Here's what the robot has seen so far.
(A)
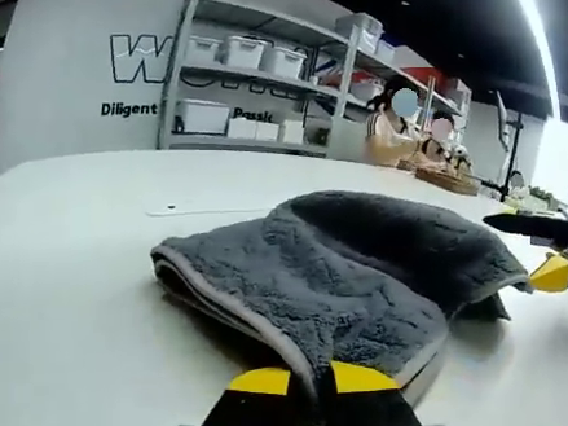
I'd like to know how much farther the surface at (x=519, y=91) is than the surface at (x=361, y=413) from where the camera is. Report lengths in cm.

approximately 330.1 centimetres

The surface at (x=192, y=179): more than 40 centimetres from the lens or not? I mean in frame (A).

yes

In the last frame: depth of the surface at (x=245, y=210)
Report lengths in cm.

approximately 37.2 centimetres

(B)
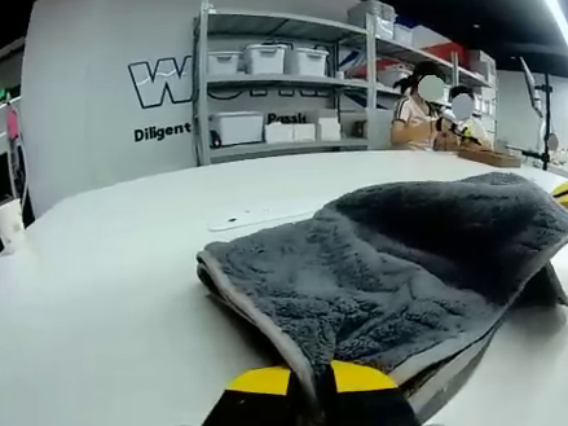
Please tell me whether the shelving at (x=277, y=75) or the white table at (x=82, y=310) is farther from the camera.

the shelving

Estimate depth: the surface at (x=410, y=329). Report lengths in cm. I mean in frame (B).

approximately 11.6 centimetres

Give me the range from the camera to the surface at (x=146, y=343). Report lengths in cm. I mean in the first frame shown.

approximately 13.1 centimetres

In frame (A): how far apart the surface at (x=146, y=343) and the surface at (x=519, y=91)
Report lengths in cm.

approximately 606.4 centimetres

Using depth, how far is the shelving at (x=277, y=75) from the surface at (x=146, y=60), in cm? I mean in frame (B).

approximately 124.9 centimetres

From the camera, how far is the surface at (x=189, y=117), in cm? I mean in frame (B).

approximately 233.8 centimetres

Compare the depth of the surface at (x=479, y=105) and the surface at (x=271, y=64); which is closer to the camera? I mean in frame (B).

the surface at (x=271, y=64)

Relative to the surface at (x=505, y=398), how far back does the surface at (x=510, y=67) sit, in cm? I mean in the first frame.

approximately 273.2 centimetres

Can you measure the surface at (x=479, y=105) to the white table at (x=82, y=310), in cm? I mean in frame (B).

approximately 475.2 centimetres

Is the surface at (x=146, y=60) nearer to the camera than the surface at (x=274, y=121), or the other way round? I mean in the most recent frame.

the surface at (x=146, y=60)

